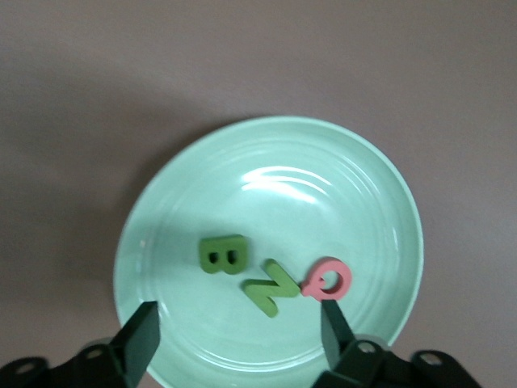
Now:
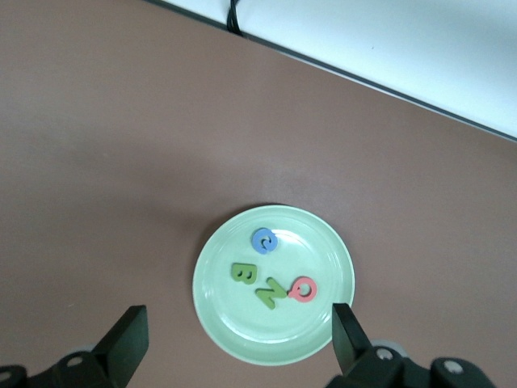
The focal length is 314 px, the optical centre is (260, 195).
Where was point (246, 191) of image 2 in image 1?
[228, 89]
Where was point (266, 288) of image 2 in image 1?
[263, 279]
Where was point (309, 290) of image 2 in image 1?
[339, 282]
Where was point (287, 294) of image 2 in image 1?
[300, 290]
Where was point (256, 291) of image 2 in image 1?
[245, 286]
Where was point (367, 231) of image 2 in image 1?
[435, 177]
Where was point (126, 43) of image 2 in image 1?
out of view
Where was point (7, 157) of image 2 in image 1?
out of view
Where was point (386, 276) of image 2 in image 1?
[455, 252]
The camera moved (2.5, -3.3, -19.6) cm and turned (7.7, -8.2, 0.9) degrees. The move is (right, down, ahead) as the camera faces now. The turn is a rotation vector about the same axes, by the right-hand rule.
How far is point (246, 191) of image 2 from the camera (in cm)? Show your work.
In image 1: (228, 89)
Lens distortion: small
Without the rotation = (228, 89) rotated by (-7.7, 8.2, -0.9) degrees = (272, 135)
Parallax in y = 135 - 191 = -56 px
Pixels from centre = 135 - 195 = -60 px
Depth = (focal length × move down - pixels from centre × move ahead) / parallax = (314 × (-3.3) - (-60) × (-19.6)) / (-56) = (-1036.2 - 1176) / (-56) = -2212.2 / (-56) = 39.5 cm
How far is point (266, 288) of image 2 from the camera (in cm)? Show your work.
In image 1: (263, 279)
Lens distortion: small
Without the rotation = (263, 279) rotated by (-7.7, 8.2, -0.9) degrees = (311, 327)
Parallax in x = 311 - 266 = 45 px
Pixels from centre = 311 - 260 = 51 px
Depth = (focal length × move right - pixels from centre × move ahead) / parallax = (314 × 2.5 - 51 × (-19.6)) / 45 = (785 - (-999.6)) / 45 = 1784.6 / 45 = 39.7 cm
